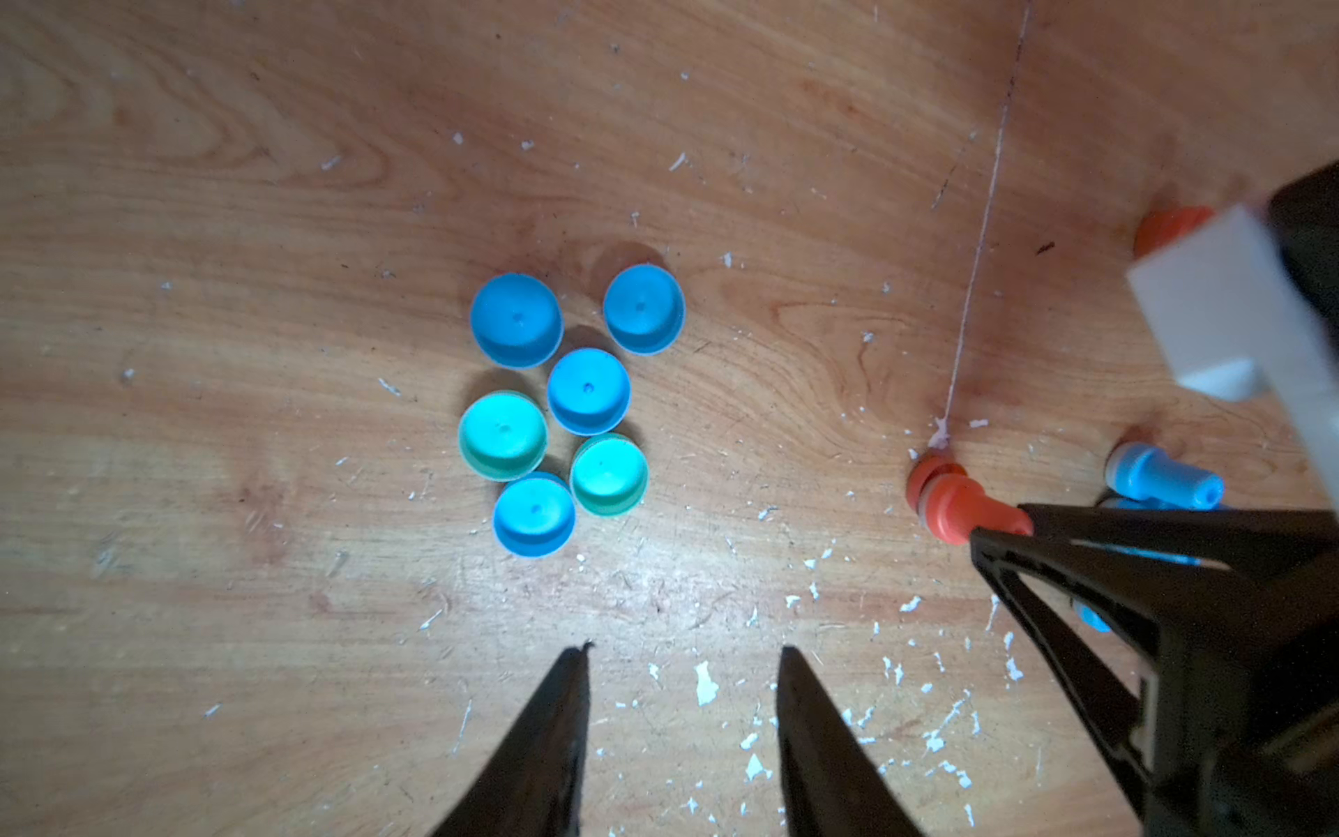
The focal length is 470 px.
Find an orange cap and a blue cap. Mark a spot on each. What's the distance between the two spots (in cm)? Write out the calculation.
Orange cap: at (1164, 224), depth ≈ 20.0 cm
Blue cap: at (513, 312), depth ≈ 14.2 cm
Difference in the image plane ≈ 26.1 cm
Depth difference = 20.0 - 14.2 = 5.8 cm
Straight-line distance = sqrt(difference in the image plane^2 + depth difference^2) = sqrt(26.1^2 + 5.8^2) = 26.7 cm
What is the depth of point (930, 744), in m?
0.246
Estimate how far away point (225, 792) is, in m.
0.153
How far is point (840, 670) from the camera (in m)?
0.217
